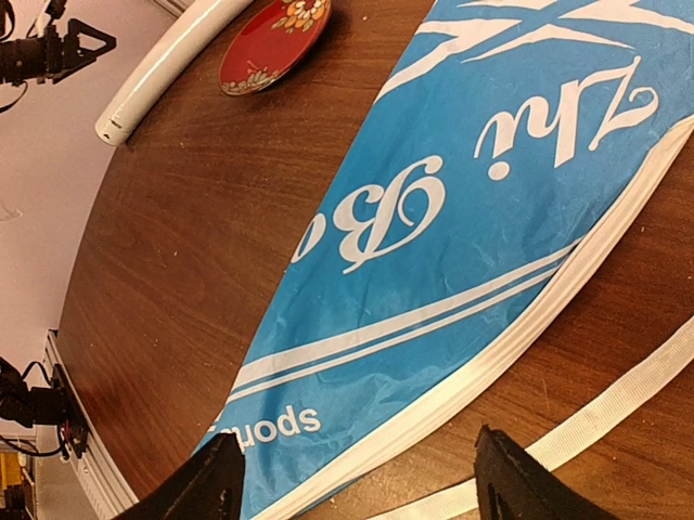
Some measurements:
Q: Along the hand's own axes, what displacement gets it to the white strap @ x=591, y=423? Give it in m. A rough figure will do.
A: Right: 0.12 m, then down: 0.05 m, then forward: 0.04 m.
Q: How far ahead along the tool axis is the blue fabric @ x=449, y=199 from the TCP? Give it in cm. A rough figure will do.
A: Approximately 13 cm.
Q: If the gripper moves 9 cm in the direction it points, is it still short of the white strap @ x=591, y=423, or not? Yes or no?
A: No.
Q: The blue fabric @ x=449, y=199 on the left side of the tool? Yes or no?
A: No.
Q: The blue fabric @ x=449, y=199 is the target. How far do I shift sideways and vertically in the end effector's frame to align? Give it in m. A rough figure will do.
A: Right: 0.05 m, then up: 0.04 m.
